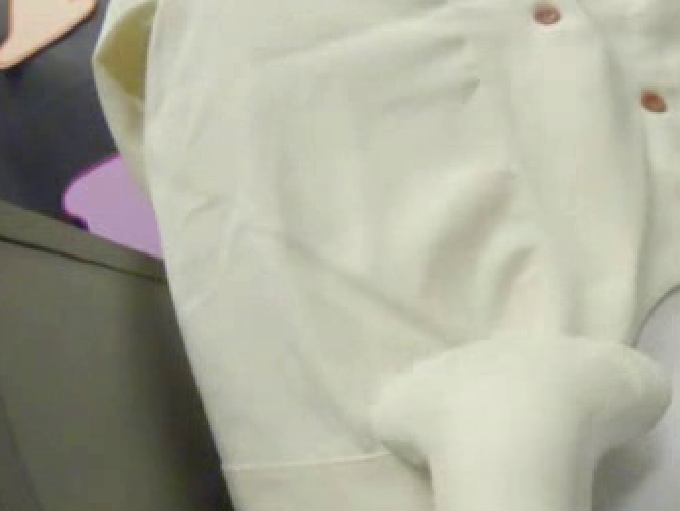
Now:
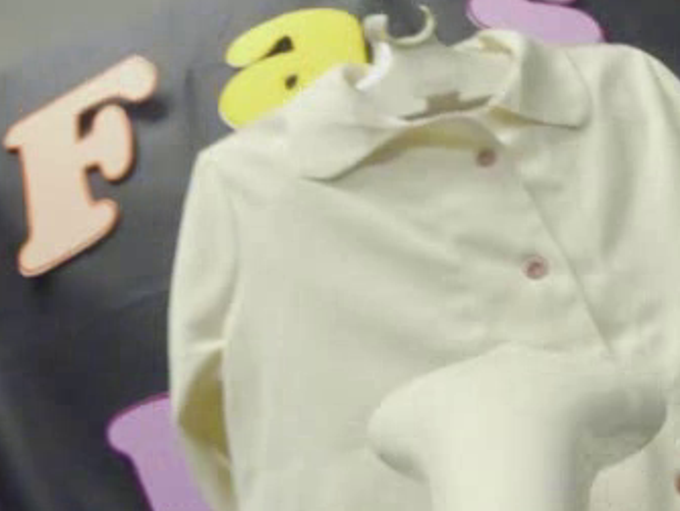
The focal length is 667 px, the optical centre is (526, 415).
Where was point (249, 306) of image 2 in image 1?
out of view
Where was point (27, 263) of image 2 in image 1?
[3, 58]
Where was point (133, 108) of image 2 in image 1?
out of view
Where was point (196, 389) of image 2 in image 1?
[125, 37]
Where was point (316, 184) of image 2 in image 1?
out of view
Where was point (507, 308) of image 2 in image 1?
out of view
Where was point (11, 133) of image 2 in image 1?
out of view
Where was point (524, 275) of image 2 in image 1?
out of view
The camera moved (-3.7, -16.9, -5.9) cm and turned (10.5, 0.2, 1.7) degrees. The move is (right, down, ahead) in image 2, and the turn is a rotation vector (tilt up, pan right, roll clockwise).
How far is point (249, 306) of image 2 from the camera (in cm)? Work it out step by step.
In image 1: out of view, so can't triangulate
Depth: about 38.3 cm
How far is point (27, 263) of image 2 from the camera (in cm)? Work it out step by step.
In image 1: (3, 58)
Lens distortion: too large to triangulate
Depth: about 68.6 cm
